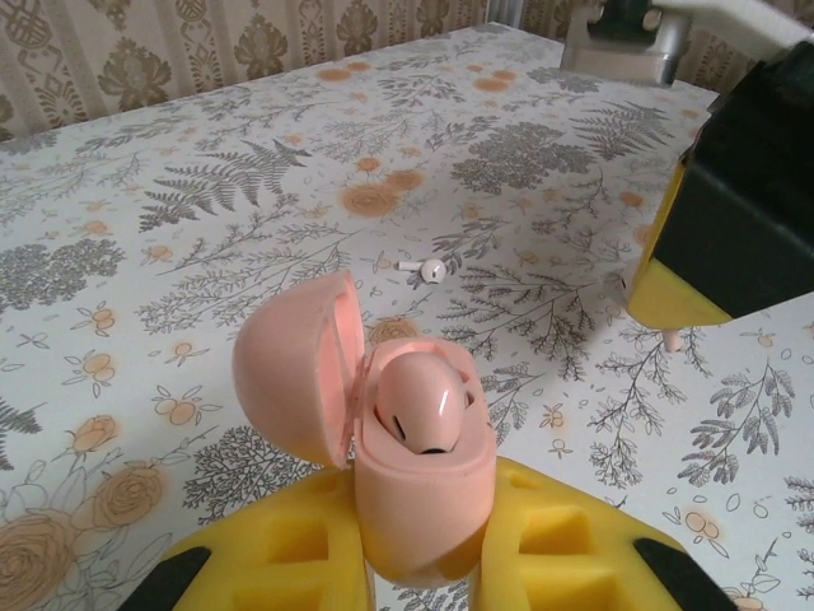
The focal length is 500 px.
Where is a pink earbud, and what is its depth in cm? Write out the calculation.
Position in the image: (426, 401)
Edges: (422, 353), (422, 453)
Span in the image = 453 - 353 = 100 px
True span ≈ 1.4 cm
Distance from the camera = focal length · true span / span in the image = 500 · 1.4 / 100 = 7.0 cm
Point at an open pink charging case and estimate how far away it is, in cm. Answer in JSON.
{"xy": [420, 498], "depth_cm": 6.1}
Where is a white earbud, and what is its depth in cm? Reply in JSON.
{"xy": [429, 267], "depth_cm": 31.5}
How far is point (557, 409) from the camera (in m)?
0.253
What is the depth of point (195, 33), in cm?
49.6
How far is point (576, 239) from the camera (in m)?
0.359
